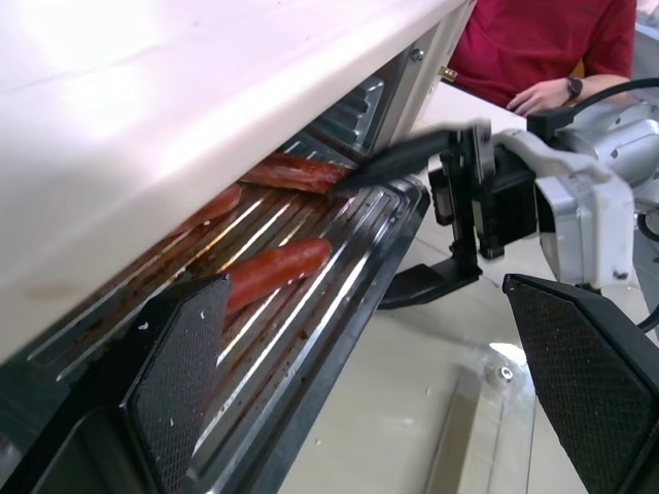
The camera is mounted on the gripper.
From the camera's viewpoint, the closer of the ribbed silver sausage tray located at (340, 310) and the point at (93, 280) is the point at (93, 280).
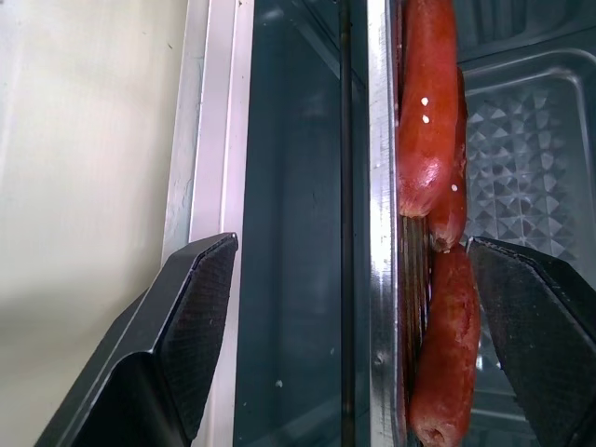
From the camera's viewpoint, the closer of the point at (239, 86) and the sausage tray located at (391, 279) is the sausage tray located at (391, 279).
